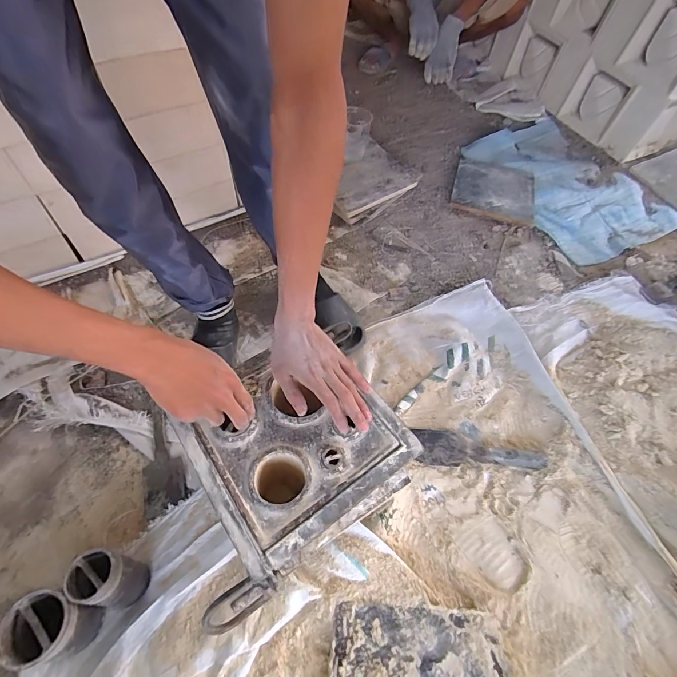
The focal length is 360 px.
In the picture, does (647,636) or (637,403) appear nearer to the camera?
(647,636)

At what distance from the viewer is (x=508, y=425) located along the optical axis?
71.3 centimetres

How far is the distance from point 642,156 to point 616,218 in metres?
0.325

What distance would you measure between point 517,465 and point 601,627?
9.65 inches

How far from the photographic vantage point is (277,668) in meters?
0.492

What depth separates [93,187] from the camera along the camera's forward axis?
1.413ft

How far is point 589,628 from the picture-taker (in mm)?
547

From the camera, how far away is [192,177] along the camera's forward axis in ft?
3.077

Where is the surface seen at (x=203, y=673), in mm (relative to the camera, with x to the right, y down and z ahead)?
(-178, 441, 479)

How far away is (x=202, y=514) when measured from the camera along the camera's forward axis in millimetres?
587

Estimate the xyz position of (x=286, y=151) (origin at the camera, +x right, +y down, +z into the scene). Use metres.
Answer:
(-0.049, -0.175, 0.341)

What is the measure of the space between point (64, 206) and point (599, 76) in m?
1.537

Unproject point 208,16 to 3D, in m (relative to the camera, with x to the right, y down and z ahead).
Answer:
(-0.134, -0.332, 0.375)

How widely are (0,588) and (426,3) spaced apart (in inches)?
67.98

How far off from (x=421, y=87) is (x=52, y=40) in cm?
132.0

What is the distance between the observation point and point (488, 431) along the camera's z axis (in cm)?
69.8

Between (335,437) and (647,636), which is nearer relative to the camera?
(335,437)

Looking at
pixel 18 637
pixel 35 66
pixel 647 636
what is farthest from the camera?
pixel 647 636

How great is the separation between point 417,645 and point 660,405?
663mm

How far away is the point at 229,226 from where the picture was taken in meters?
0.989

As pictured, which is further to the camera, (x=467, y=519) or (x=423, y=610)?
(x=467, y=519)

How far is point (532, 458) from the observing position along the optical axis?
66.0cm

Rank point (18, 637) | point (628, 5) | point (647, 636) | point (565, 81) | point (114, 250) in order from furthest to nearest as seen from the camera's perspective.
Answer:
point (565, 81), point (628, 5), point (114, 250), point (647, 636), point (18, 637)
